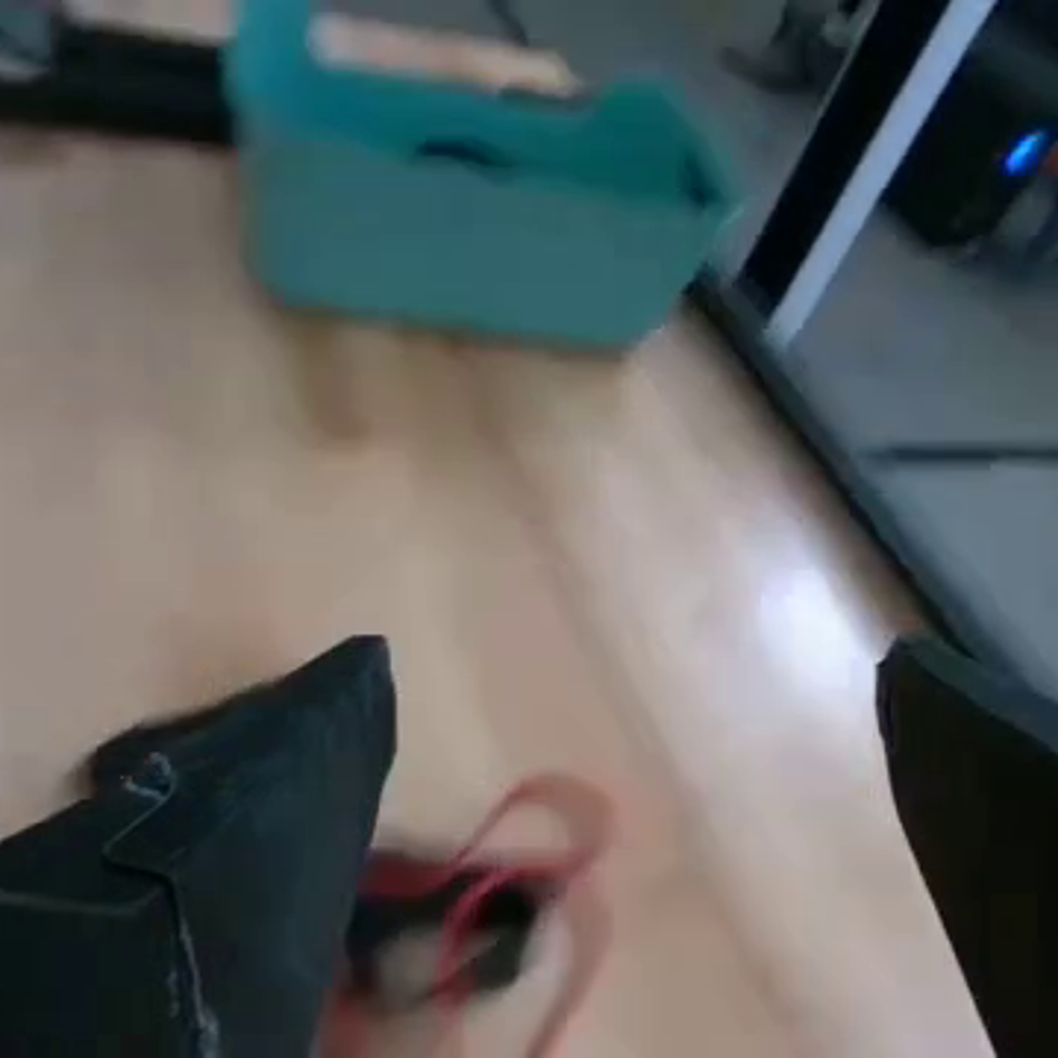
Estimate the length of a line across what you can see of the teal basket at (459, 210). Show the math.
Real span ≈ 17.9 cm
Edges: (239, 138), (707, 252)
Span in pixels = sqrt((707 - 239)^2 + (252 - 138)^2) = 482 px
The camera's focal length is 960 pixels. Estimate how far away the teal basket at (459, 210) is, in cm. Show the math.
Distance from the camera = focal length * real span / span in pixels = 960 * 17.9 / 482 = 35.7 cm
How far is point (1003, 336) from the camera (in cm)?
266.0
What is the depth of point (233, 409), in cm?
32.8
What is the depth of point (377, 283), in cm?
36.7
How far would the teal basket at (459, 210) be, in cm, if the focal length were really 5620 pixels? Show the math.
Distance from the camera = focal length * real span / span in pixels = 5620 * 17.9 / 482 = 208.7 cm
